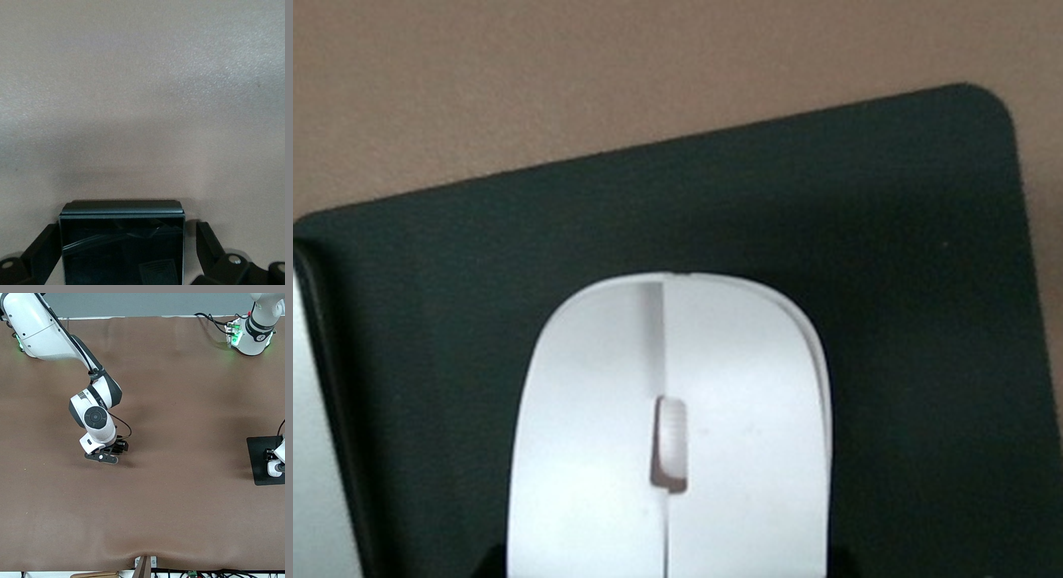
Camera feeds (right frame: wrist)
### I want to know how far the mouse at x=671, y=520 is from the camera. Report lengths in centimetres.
12.9 centimetres

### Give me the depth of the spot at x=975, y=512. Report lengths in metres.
0.165 metres

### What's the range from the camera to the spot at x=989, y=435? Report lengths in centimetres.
16.4 centimetres

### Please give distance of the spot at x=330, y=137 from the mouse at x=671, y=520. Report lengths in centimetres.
11.4 centimetres

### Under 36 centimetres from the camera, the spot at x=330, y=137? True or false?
True

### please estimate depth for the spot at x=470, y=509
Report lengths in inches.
6.9 inches

